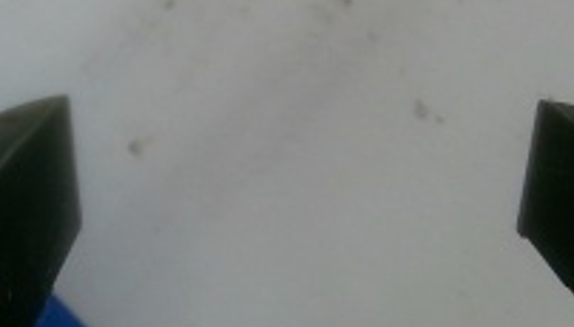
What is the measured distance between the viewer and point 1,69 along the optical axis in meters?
0.312

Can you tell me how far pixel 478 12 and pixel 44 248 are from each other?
0.855 ft

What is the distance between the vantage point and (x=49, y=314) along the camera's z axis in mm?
296

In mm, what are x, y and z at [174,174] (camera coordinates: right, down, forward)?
(-57, 5, 310)

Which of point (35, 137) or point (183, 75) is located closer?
point (35, 137)

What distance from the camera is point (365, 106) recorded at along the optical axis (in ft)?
1.000

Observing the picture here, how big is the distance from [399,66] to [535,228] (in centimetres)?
20.5

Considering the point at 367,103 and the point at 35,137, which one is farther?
the point at 367,103

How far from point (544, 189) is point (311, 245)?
0.213 m

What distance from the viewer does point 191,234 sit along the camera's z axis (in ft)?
1.022

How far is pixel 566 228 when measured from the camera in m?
0.096

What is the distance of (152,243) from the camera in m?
0.313

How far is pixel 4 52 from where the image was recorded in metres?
0.311

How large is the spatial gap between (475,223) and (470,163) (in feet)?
0.094

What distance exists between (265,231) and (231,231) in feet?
0.056

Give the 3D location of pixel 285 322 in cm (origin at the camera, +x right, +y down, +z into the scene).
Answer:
(-0.2, 7.8, 31.2)

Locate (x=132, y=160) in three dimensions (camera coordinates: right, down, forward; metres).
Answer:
(-0.079, -0.002, 0.311)

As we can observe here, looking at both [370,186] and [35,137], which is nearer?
[35,137]

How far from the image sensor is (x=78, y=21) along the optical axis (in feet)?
1.013

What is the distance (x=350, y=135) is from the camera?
306 millimetres

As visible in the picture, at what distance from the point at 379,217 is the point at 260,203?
59 millimetres
